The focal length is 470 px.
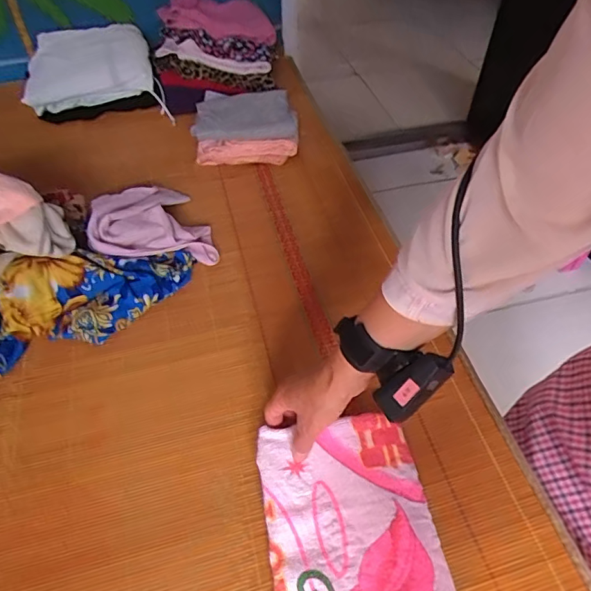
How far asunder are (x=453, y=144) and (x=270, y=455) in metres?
1.893

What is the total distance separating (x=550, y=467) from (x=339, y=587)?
28.4 cm

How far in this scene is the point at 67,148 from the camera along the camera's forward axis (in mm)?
903

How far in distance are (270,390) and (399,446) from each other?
0.169m

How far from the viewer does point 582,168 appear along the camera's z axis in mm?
260

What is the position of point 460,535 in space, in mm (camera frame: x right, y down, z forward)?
(169, 247, 481)

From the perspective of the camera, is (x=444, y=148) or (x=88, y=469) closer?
(x=88, y=469)

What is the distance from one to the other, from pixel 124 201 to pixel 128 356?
267mm

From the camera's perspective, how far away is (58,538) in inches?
18.93

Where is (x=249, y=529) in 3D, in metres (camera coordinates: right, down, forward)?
(-0.048, 0.243, 0.486)

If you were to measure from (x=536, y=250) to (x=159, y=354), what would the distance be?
46.8cm

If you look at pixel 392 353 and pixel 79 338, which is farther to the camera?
pixel 79 338

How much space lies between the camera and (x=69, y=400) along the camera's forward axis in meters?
0.576

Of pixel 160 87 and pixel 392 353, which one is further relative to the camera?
pixel 160 87

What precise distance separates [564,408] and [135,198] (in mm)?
669

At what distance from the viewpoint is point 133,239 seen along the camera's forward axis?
0.700 m

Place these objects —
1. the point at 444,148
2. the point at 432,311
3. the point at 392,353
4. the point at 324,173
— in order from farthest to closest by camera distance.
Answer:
the point at 444,148 > the point at 324,173 > the point at 392,353 > the point at 432,311

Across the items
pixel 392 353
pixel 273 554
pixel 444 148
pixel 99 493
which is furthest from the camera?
pixel 444 148

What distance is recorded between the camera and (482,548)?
47.3 cm

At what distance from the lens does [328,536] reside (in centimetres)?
46.0

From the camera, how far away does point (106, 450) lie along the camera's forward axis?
53.7 centimetres

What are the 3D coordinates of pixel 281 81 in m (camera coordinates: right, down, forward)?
(-0.030, -0.465, 1.018)

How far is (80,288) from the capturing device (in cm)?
64.5
